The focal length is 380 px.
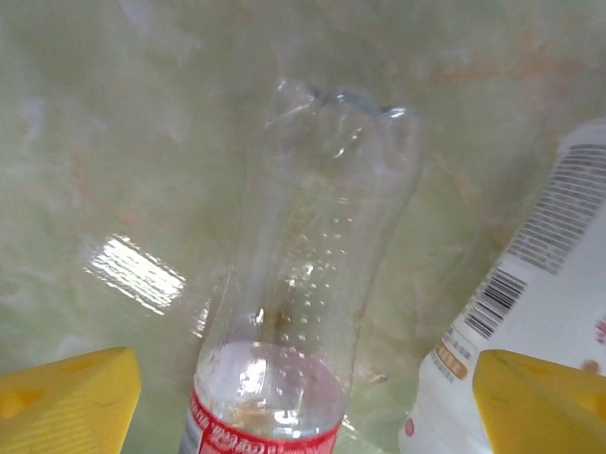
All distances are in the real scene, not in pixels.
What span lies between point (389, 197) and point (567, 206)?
70mm

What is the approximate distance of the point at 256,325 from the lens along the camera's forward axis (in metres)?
0.182

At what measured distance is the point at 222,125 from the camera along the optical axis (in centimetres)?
15.9

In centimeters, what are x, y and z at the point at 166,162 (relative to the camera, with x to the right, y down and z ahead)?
(-5.8, -2.7, 15.9)

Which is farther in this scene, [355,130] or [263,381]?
[355,130]

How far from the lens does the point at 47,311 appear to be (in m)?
0.166

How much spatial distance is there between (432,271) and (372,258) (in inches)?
1.29

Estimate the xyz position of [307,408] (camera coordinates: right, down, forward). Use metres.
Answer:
(0.002, 0.065, 0.134)

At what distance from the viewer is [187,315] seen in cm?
17.6

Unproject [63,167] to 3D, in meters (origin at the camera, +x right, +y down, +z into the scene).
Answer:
(-0.099, -0.024, 0.154)

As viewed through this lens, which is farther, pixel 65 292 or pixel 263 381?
pixel 65 292

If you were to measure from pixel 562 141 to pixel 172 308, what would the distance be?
203 mm

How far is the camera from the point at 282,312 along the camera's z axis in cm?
18.3

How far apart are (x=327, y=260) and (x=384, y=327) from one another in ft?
0.159

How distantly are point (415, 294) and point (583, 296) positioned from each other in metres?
0.071

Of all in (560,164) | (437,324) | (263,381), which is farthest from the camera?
(437,324)

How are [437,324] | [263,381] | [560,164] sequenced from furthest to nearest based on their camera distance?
1. [437,324]
2. [560,164]
3. [263,381]

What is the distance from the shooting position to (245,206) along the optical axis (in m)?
0.168

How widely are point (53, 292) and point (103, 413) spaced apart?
0.353 feet

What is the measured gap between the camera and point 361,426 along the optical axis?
205 millimetres

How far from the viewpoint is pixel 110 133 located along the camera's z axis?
15.3 centimetres

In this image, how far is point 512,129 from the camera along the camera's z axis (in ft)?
0.585

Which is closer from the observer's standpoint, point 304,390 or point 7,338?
point 304,390
